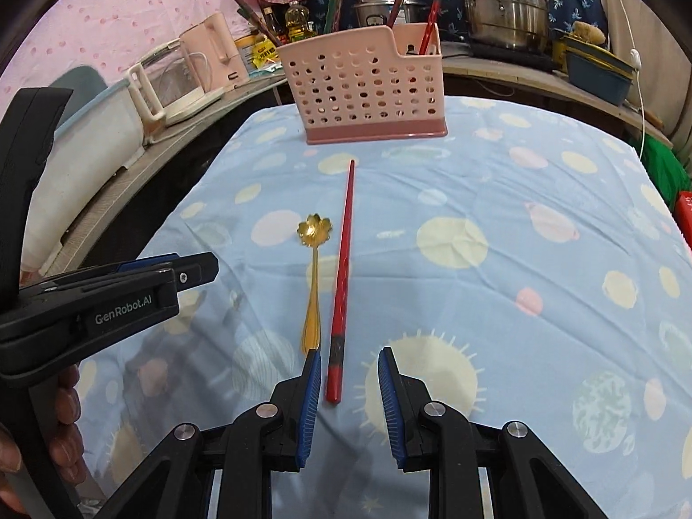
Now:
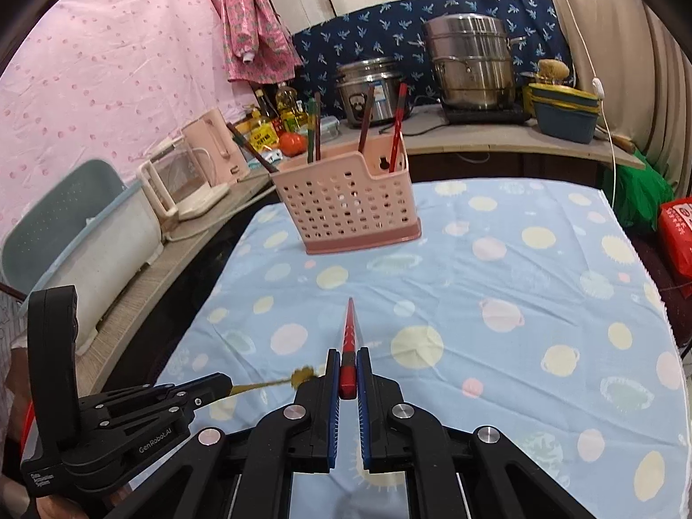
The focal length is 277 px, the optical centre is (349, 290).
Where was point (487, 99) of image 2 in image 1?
[516, 40]
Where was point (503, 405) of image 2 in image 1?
[567, 331]
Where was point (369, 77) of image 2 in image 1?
[391, 0]
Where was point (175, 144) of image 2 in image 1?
[170, 45]
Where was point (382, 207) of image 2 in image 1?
[407, 92]
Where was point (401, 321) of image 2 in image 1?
[429, 210]
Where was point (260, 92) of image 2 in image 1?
[268, 10]
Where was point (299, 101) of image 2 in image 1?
[310, 22]
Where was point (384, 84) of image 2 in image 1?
[406, 10]
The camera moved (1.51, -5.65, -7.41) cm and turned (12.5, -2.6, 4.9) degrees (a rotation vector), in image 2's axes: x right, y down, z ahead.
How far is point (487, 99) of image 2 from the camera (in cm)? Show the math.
Same point in image 1: (516, 40)
Lens distortion: too large to triangulate
Estimated depth ≈ 59.4 cm
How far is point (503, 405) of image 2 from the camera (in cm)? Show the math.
Same point in image 1: (567, 331)
Lens distortion: too large to triangulate
Estimated depth ≈ 19.1 cm
